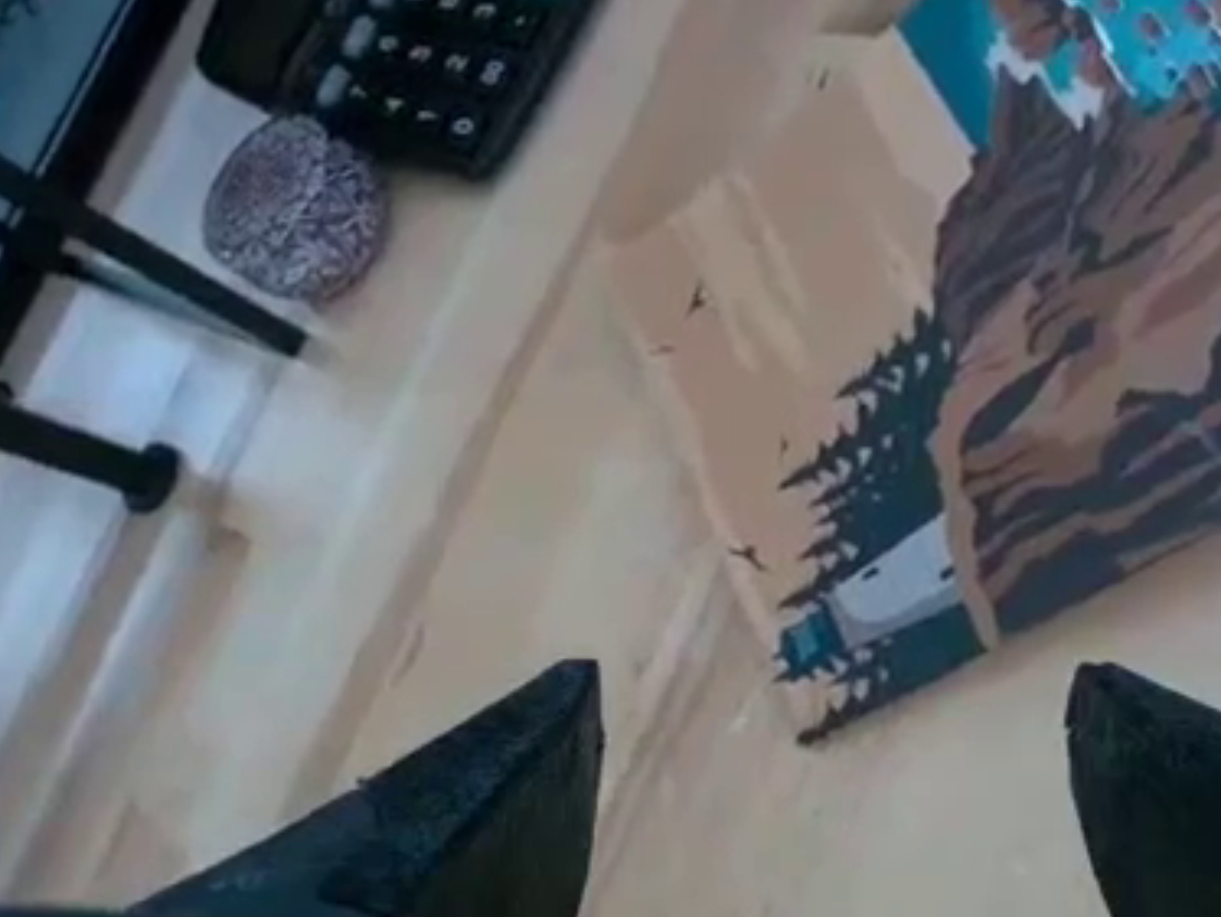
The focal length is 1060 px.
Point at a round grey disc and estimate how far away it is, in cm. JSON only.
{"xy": [295, 203], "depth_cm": 36.5}
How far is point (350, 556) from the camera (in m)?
0.356
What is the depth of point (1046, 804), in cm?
23.4
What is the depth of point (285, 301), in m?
0.412
